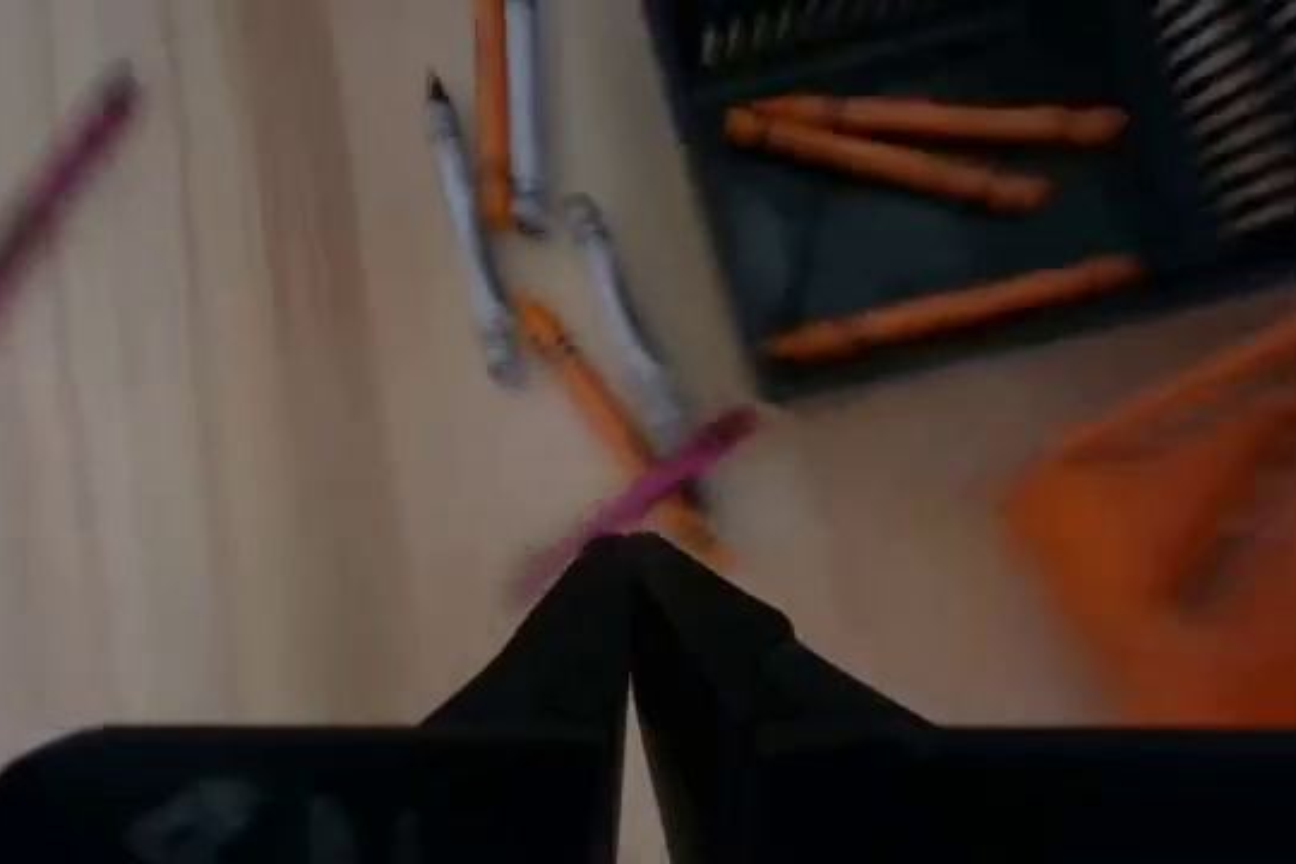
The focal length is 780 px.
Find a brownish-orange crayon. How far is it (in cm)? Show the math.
Position in the image: (1014, 193)
Edges: (726, 124), (1046, 200)
Apparent size = sqrt((1046 - 726)**2 + (200 - 124)**2) = 329 px
True size ~ 8.7 cm
Distance = focal length * true size / apparent size = 780 * 8.7 / 329 = 20.6 cm
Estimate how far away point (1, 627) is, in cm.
21.3
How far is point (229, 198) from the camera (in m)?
0.22
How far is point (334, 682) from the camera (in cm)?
20.6
